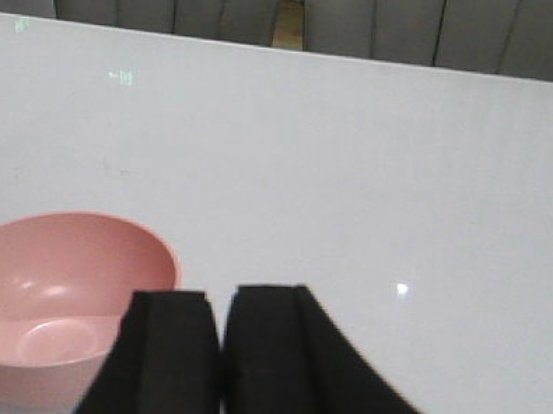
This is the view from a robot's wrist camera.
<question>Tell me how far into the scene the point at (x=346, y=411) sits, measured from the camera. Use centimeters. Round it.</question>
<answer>Looks like 8 cm.</answer>
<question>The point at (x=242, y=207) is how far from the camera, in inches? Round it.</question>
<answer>Depth: 22 in.</answer>
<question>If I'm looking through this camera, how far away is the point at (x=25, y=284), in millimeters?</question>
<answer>About 402 mm from the camera.</answer>
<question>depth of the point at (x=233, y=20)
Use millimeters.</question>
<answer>It's about 1314 mm away.</answer>
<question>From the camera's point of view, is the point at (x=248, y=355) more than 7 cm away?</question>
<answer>yes</answer>
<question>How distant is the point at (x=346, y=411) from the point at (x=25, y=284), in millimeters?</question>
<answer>Somewhere around 359 mm.</answer>
